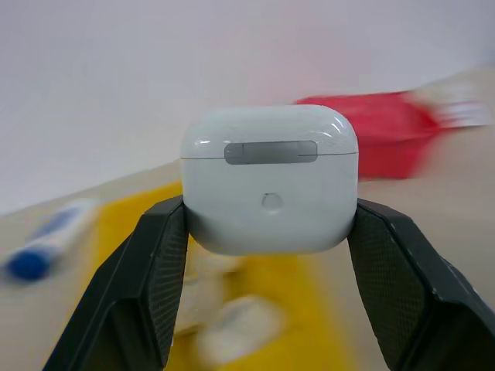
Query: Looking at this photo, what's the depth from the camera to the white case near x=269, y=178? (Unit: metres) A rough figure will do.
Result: 0.09 metres.
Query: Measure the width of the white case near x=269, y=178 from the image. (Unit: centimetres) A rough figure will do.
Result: 5 centimetres.
